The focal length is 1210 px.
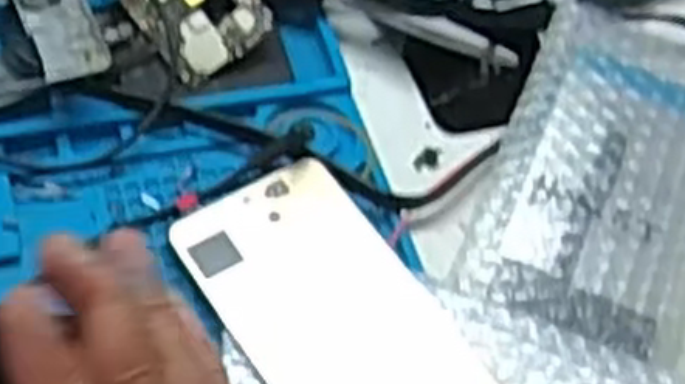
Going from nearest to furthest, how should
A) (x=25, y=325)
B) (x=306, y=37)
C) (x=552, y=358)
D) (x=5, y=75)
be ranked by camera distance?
(x=25, y=325), (x=552, y=358), (x=5, y=75), (x=306, y=37)

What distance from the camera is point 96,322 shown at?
0.328 m

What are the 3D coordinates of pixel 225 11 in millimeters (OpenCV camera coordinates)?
(-51, -79, 530)

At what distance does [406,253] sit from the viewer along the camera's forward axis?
492 millimetres

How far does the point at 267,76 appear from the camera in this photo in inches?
20.99

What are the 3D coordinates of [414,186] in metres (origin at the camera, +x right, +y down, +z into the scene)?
(0.030, -0.002, 0.515)

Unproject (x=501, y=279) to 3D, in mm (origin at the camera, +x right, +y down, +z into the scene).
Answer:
(62, 34, 483)

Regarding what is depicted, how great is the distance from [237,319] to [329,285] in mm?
38

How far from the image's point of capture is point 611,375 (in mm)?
452

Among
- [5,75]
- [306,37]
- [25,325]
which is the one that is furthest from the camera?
[306,37]

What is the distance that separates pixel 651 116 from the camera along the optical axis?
53.5 centimetres

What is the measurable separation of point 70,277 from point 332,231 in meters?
0.164

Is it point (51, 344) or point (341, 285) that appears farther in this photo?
point (341, 285)

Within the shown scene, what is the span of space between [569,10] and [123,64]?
0.205 meters

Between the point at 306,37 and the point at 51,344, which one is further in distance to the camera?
the point at 306,37

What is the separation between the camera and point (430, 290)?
47.0 centimetres

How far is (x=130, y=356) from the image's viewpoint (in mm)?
329

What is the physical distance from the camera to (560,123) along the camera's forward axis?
52.4 centimetres

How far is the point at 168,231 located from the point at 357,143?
0.094m

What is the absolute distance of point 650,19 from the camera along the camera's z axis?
59.4 centimetres

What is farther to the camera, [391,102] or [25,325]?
[391,102]

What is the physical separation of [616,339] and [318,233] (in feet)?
0.397

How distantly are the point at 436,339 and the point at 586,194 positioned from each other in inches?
3.89
